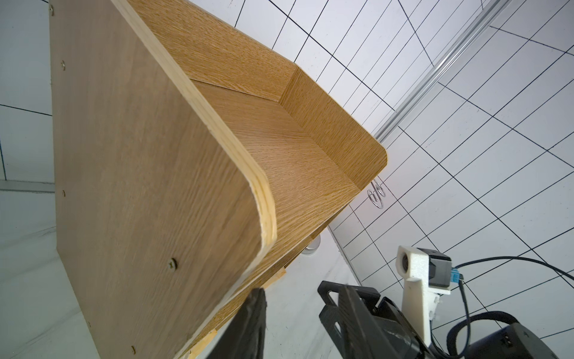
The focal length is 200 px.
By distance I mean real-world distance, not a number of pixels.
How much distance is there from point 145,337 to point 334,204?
0.221 m

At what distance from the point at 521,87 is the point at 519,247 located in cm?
38.2

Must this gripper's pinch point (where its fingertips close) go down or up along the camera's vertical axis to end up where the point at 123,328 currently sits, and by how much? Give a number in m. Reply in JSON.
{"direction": "down", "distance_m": 0.075}

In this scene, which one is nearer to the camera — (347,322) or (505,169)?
(347,322)

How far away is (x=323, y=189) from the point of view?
0.930 ft

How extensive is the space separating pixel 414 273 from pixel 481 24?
30.43 inches

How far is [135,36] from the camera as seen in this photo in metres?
0.092

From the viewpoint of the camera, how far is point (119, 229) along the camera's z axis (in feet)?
0.473

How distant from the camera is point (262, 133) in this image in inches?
11.72

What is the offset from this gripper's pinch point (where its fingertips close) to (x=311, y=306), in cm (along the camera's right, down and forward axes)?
(4.4, 26.3, 43.6)

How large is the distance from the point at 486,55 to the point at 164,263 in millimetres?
869

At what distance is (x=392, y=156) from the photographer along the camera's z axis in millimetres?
747

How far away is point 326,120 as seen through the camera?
1.225 ft

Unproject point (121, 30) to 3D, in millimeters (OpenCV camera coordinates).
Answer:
(-84, -67, 97)

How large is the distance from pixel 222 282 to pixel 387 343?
0.212 feet

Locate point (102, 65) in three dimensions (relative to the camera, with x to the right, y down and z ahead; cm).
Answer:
(-10.8, -6.0, 11.3)

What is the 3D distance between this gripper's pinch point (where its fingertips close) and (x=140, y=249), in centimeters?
10.6

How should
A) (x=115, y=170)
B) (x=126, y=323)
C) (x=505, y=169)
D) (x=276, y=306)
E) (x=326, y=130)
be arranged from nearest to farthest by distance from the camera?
(x=115, y=170), (x=126, y=323), (x=326, y=130), (x=276, y=306), (x=505, y=169)

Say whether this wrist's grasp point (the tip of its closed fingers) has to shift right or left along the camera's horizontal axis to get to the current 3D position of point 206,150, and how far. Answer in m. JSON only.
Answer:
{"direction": "left", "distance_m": 0.034}

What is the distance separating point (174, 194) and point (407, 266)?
22.3 centimetres

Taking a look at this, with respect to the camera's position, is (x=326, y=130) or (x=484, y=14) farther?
(x=484, y=14)

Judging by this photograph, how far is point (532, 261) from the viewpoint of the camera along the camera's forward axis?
0.466 m

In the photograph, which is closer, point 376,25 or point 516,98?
point 376,25

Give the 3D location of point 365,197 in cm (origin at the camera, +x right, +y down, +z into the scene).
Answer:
(28.3, 6.4, 80.0)

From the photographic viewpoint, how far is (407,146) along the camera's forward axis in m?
0.712

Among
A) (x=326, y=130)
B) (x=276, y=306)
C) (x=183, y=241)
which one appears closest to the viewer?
(x=183, y=241)

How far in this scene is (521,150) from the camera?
505 mm
